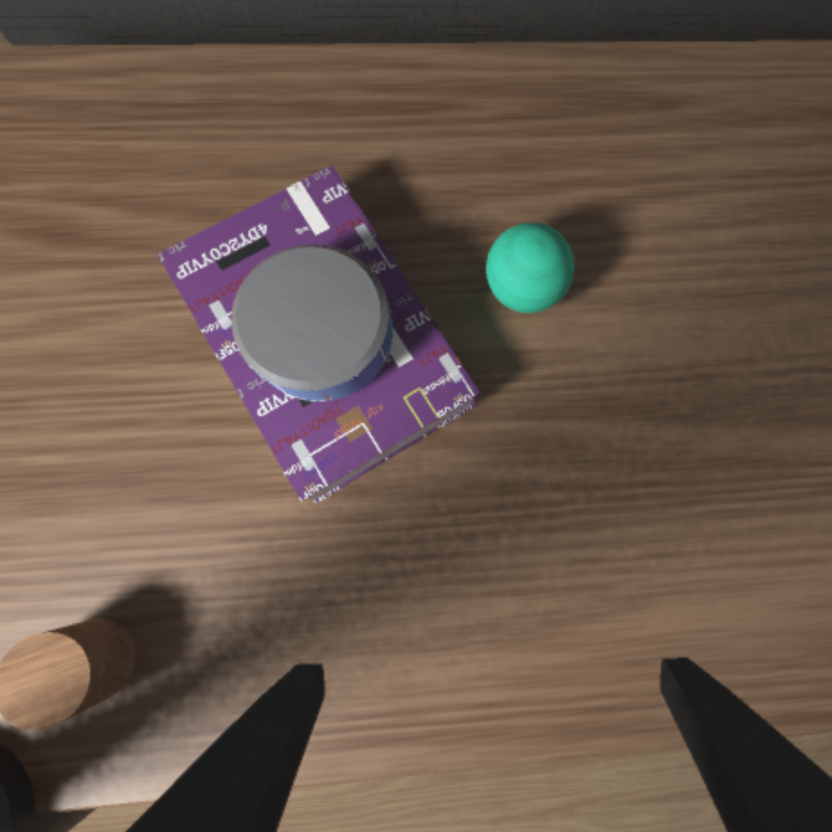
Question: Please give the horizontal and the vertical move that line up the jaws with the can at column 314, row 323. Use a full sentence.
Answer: Lining up the fingers on the can at column 314, row 323 means moving them 8.9 centimeters to the left and 6.8 centimeters up.

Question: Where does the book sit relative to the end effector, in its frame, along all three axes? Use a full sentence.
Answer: To bring the fingertips to the book, the gripper must move 7.4 centimeters to the left, 1.2 centimeters up and 21.2 centimeters forward.

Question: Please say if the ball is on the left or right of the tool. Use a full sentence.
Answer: With the gripper as reference, the ball sits to the right.

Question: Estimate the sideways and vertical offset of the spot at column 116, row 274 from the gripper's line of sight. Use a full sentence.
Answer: Aiming the tool tip at the spot at column 116, row 274 without moving forward requires 24.3 centimeters to the left and 9.7 centimeters up.

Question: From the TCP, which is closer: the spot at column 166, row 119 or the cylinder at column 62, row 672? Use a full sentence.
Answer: The fingertips lie closer to one of the spot at column 166, row 119 and the cylinder at column 62, row 672: the cylinder at column 62, row 672.

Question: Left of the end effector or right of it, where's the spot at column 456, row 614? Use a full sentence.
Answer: Compared with the jaws, the spot at column 456, row 614 is off to the left.

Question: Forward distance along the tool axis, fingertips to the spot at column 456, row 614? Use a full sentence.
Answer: Along the tool axis, the spot at column 456, row 614 sits beyond the tool tip by 20.1 centimeters.

